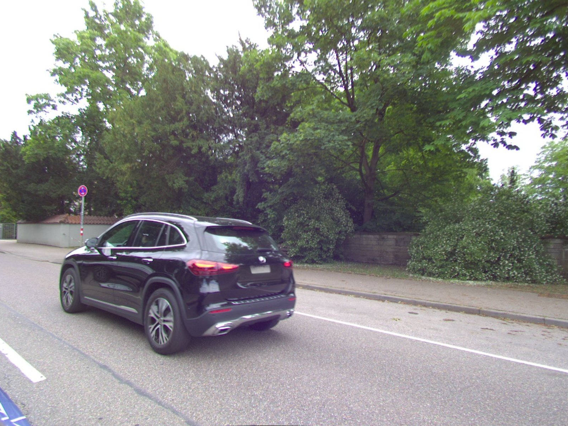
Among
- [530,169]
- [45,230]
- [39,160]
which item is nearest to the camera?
[39,160]

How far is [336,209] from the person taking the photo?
14472mm

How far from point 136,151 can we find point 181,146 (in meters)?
2.39

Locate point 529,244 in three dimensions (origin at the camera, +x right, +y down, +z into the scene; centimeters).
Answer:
(696, 88, 1035)

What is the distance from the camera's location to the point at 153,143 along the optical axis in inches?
628

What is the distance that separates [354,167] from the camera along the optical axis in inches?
634

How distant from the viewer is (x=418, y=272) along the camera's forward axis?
11.5 meters

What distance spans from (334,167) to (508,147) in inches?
194

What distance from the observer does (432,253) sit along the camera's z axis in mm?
10862

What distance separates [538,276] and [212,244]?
1001 cm

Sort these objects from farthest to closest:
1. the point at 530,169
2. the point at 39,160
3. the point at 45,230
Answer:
the point at 530,169, the point at 45,230, the point at 39,160

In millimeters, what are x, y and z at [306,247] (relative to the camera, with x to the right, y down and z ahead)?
(217, 328, 3449)

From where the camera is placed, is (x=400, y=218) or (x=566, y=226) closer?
(x=566, y=226)

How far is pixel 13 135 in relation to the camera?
76.3 feet

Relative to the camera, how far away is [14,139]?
23321 millimetres

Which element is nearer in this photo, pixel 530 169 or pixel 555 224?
pixel 555 224

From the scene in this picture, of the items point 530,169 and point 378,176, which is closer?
point 378,176

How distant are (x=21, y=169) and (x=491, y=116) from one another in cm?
2652

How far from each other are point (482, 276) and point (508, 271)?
689 millimetres

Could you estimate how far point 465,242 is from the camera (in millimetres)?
10305

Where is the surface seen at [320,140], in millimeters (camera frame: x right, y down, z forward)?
(1035, -2047, 10242)

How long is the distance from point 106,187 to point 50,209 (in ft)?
14.2

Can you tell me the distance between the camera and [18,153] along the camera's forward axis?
72.8ft
